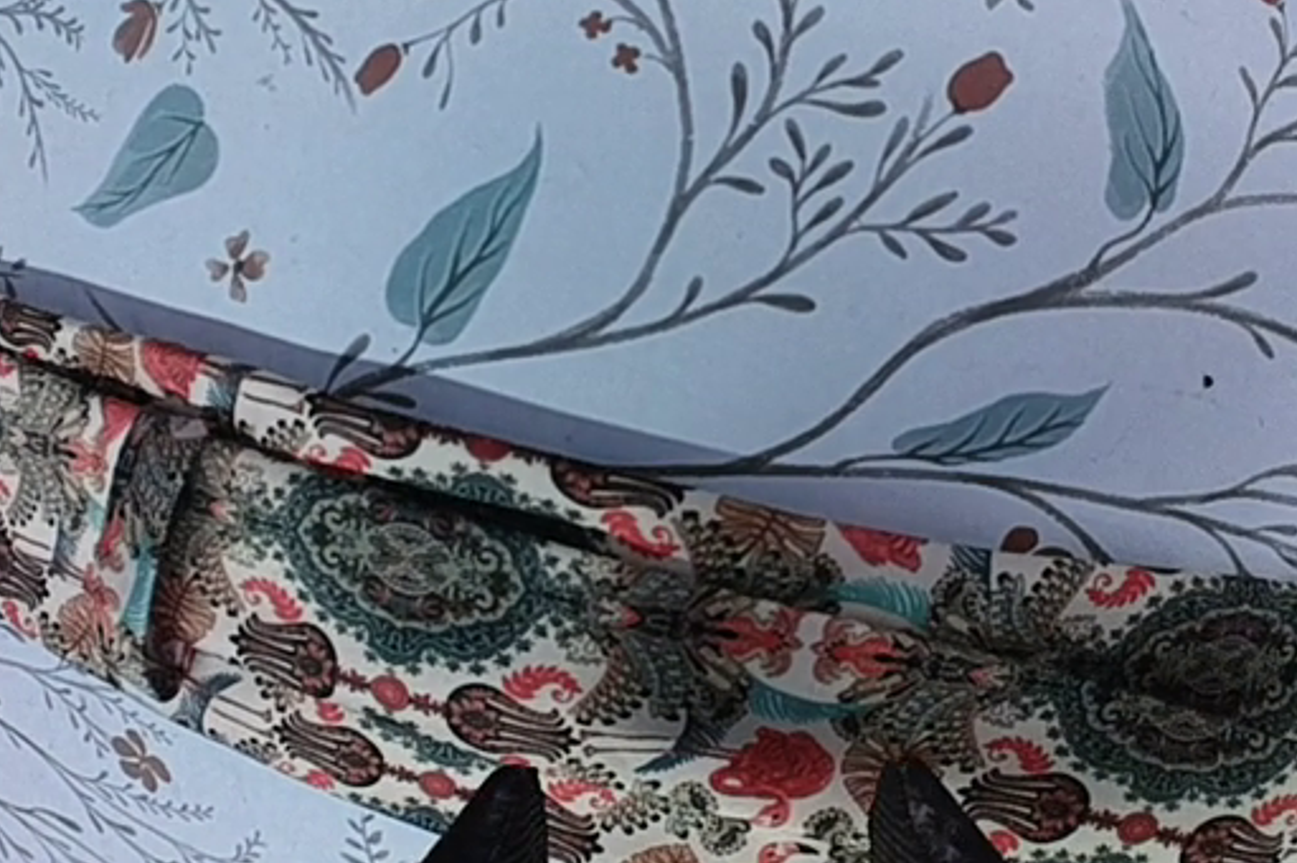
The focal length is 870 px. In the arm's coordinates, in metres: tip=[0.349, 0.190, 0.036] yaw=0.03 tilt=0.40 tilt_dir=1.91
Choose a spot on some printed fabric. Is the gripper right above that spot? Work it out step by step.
Printed fabric: pixel (384, 605)
Going straight down, the gripper lands at: (720, 740)
Offset right in the picture ≈ -0.048 m
Offset up in the picture ≈ 0.016 m
Picture right, in the arm's axes = (cos(yaw), sin(yaw)) = (cos(0.03), sin(0.03)) = (1.000, 0.030)
Picture up, in the arm's axes = (-sin(yaw), cos(yaw)) = (-0.030, 1.000)
Move = offset right × picture right + offset up × picture up = -0.048 × (1.000, 0.030) + 0.016 × (-0.030, 1.000) = (-0.048, 0.015) m
Goal = tip + move = (0.349, 0.190) + (-0.048, 0.015) = (0.301, 0.205) m
Distance to move = √((-0.048)² + 0.015²) = 0.050 m
Lined up (within 0.02 m)? 0.050 ≥ 0.02, so no
